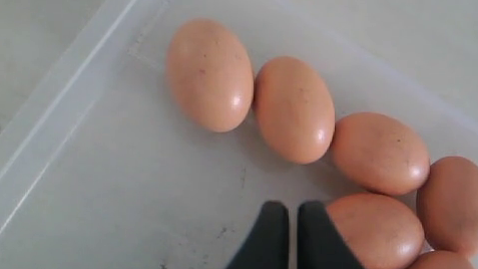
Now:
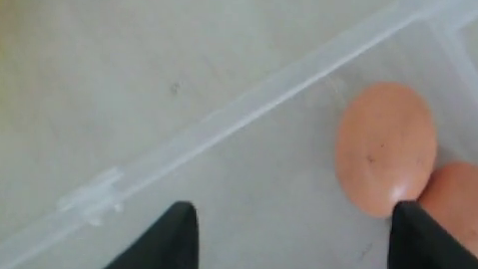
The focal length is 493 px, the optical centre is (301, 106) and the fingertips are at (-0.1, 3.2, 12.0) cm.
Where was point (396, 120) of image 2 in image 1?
[206, 35]
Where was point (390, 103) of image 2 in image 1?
[195, 28]
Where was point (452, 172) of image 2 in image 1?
[267, 66]
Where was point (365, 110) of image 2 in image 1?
[180, 41]
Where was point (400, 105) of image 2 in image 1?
[203, 26]
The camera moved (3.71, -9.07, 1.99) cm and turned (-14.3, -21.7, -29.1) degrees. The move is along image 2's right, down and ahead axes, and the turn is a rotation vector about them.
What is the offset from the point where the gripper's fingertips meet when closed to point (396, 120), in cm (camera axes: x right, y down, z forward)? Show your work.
In image 1: (206, 35)
Lens distortion: small
Without the rotation = (206, 35) rotated by (14.3, 21.7, 29.1) degrees = (473, -89)
Shift in y = -89 - 120 = -209 px
Pixels from centre = -89 - 106 = -195 px
Depth = (focal length * move down - pixels from centre * move ahead) / shift = (493 * (-9.07) - (-195) * 1.99) / (-209) = (-4471.51 - (-388.05)) / (-209) = -4083.46 / (-209) = 19.5 cm
Right of the camera = (x - centre x) * depth / focal length = (396 - 301) * 19.5 / 493 = 3.8 cm
Down from the camera = (y - centre y) * depth / focal length = (120 - 106) * 19.5 / 493 = 0.6 cm
From the fingertips = (right, down, depth) - fingertips = (3.8, 0.6, 19.5) - (-0.1, 3.2, 12.0) = (3.9, -2.6, 7.5) cm
Is that point where the fingertips would close? no
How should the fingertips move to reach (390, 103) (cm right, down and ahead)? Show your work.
In image 1: (195, 28)
Lens distortion: small
Without the rotation = (195, 28) rotated by (14.3, 21.7, 29.1) degrees = (466, -101)
Shift in y = -101 - 103 = -204 px
Pixels from centre = -101 - 106 = -207 px
Depth = (focal length * move down - pixels from centre * move ahead) / shift = (493 * (-9.07) - (-207) * 1.99) / (-204) = (-4471.51 - (-411.93)) / (-204) = -4059.58 / (-204) = 19.9 cm
Right of the camera = (x - centre x) * depth / focal length = (390 - 301) * 19.9 / 493 = 3.6 cm
Down from the camera = (y - centre y) * depth / focal length = (103 - 106) * 19.9 / 493 = -0.1 cm
From the fingertips = (right, down, depth) - fingertips = (3.6, -0.1, 19.9) - (-0.1, 3.2, 12.0) = (3.7, -3.3, 7.9) cm
Is that point where the fingertips would close? no
